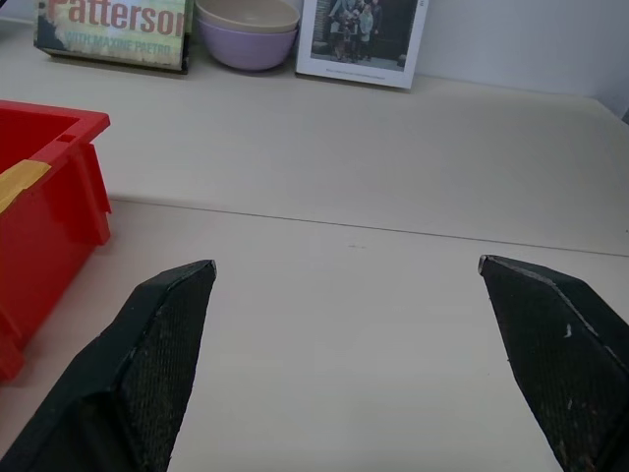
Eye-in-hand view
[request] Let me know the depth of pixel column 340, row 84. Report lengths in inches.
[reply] Looks like 20.6 inches.
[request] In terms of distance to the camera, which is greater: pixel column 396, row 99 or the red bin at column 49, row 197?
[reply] Pixel column 396, row 99 is deeper.
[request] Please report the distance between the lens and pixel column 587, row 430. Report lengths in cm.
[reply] Looks like 6.4 centimetres.
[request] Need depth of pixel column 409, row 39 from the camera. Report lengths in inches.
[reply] Approximately 19.9 inches.
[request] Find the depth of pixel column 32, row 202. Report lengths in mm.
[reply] I'd estimate 166 millimetres.
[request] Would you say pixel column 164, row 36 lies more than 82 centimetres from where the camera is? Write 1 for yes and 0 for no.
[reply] 0
